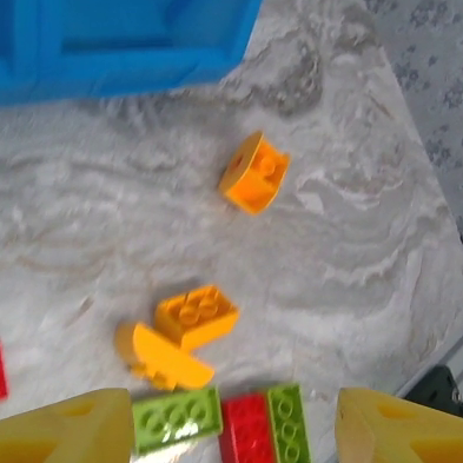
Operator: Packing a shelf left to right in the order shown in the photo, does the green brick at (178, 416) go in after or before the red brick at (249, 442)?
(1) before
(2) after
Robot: 1
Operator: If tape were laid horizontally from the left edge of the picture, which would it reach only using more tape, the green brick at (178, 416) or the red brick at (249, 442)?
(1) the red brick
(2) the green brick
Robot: 1
